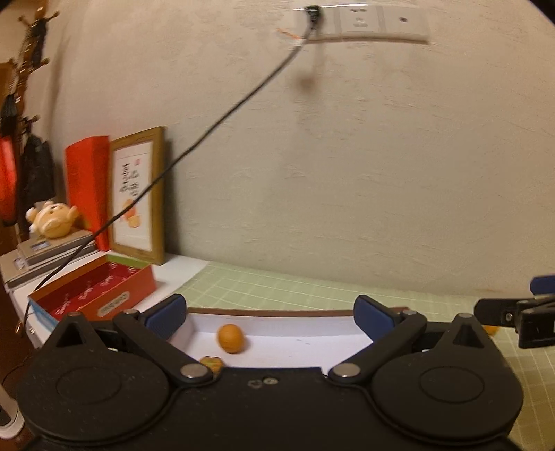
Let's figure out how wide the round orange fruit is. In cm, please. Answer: 3.5
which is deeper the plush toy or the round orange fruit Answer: plush toy
